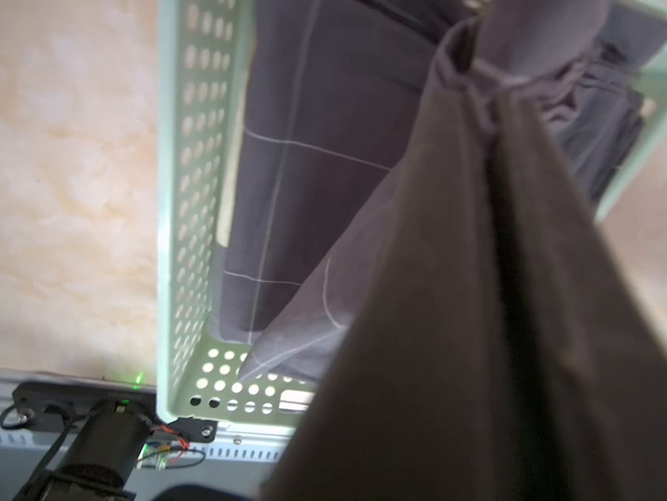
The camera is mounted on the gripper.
**Question:** how far behind the spot at pixel (131, 68), depth-wise, is the spot at pixel (143, 281)? [centimeters]
**Answer:** About 6 centimeters

**Question:** how far away is the spot at pixel (643, 202) from the camera in this shot
[centimeters]
**Answer:** About 24 centimeters

**Question:** Estimate the distance that separates the spot at pixel (131, 68) and the spot at pixel (201, 437). [centimeters]
**Answer:** About 39 centimeters

**Question:** distance from camera to the spot at pixel (201, 437)? [centimeters]
**Answer:** About 38 centimeters

